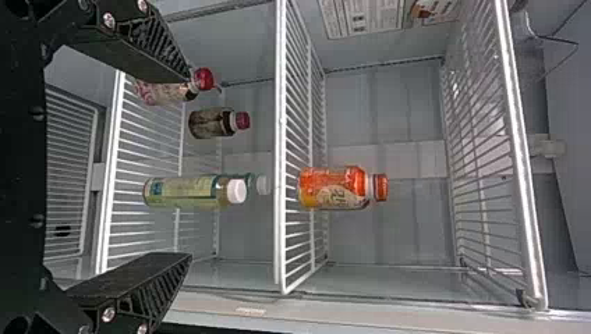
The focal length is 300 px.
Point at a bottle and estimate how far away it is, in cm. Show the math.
Pixel: (342, 188)
Edge pixels: (298, 187), (386, 187)
Size in pixels = 386 - 298 = 88 px
Physical size ~ 12.9 cm
Depth = focal length * physical size / size in pixels = 300 * 12.9 / 88 = 44.0 cm
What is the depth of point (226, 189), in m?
0.497
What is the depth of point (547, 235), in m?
0.602
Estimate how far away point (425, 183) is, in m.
0.687
